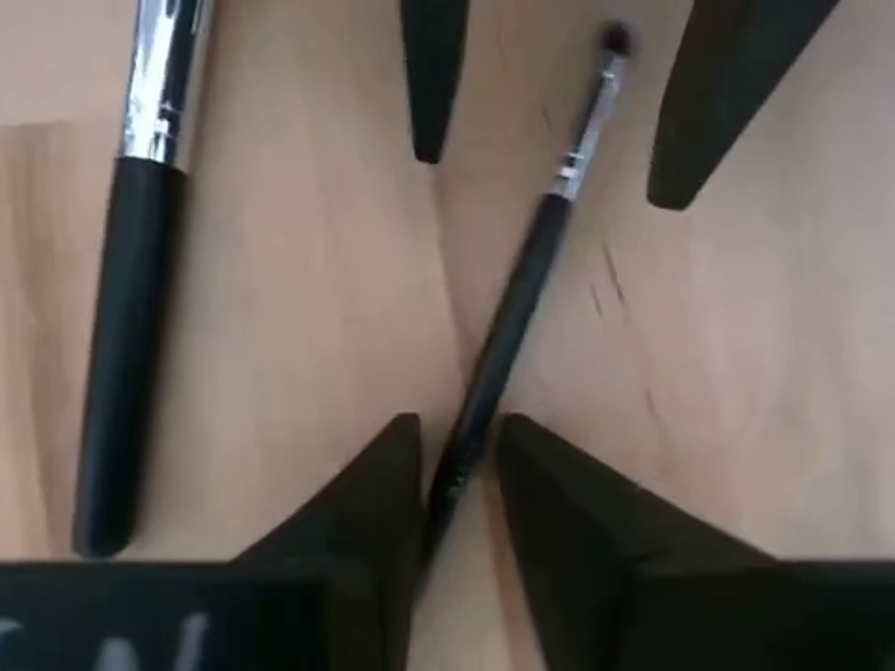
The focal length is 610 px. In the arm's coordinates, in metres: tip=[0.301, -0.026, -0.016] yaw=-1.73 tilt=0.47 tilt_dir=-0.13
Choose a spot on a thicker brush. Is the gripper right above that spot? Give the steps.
Thicker brush: pixel (137, 319)
Spot straight below the gripper: (465, 447)
Error right in the picture ≈ -0.052 m
Error up in the picture ≈ 0.020 m
Picture right, in the arm's axes = (cos(yaw), sin(yaw)) = (cos(-1.73), sin(-1.73)) = (-0.159, -0.987)
Picture up, in the arm's axes = (-sin(yaw), cos(yaw)) = (0.987, -0.159)
Move = error right × picture right + error up × picture up = -0.052 × (-0.159, -0.987) + 0.020 × (0.987, -0.159) = (0.028, 0.048) m
New position = tip + move = (0.301, -0.026) + (0.028, 0.048) = (0.329, 0.022) m
Distance to move = √(0.028² + 0.048²) = 0.056 m
Lined up (within 0.02 m)? 0.056 ≥ 0.02, so no
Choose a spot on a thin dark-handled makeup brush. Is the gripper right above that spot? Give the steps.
Thin dark-handled makeup brush: pixel (526, 280)
Spot straight below the gripper: (465, 447)
Error right in the picture ≈ 0.009 m
Error up in the picture ≈ 0.028 m
Picture right, in the arm's axes = (cos(yaw), sin(yaw)) = (cos(-1.73), sin(-1.73)) = (-0.159, -0.987)
Picture up, in the arm's axes = (-sin(yaw), cos(yaw)) = (0.987, -0.159)
Move = error right × picture right + error up × picture up = 0.009 × (-0.159, -0.987) + 0.028 × (0.987, -0.159) = (0.026, -0.013) m
New position = tip + move = (0.301, -0.026) + (0.026, -0.013) = (0.327, -0.039) m
Distance to move = √(0.026² + (-0.013)²) = 0.029 m
Lined up (within 0.02 m)? 0.029 ≥ 0.02, so no
